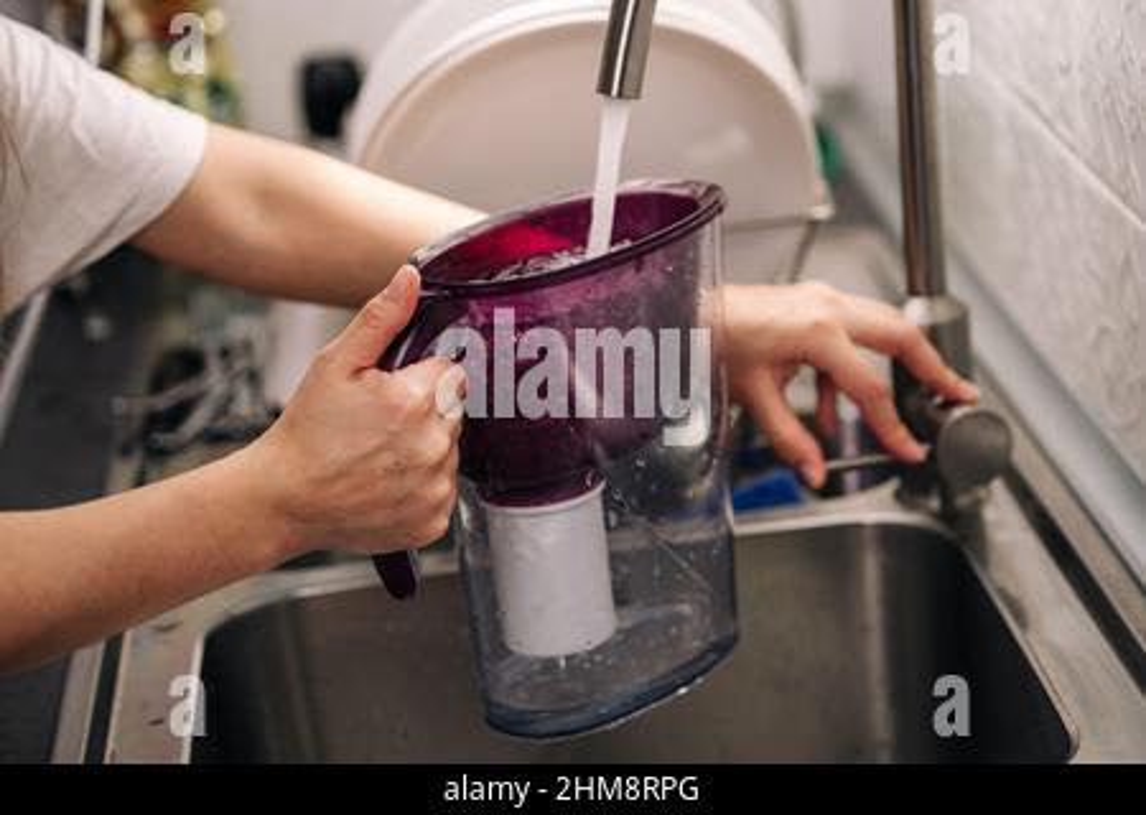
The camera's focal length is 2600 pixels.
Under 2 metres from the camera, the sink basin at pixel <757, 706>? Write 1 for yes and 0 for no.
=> 1
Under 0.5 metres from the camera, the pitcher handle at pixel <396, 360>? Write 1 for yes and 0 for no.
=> 0
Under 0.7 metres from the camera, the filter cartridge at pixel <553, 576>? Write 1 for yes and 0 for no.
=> 0
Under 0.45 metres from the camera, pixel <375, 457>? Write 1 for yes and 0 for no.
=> 0
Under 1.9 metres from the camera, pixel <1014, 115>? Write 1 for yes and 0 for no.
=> 1
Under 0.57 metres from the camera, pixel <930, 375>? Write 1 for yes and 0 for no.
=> 0
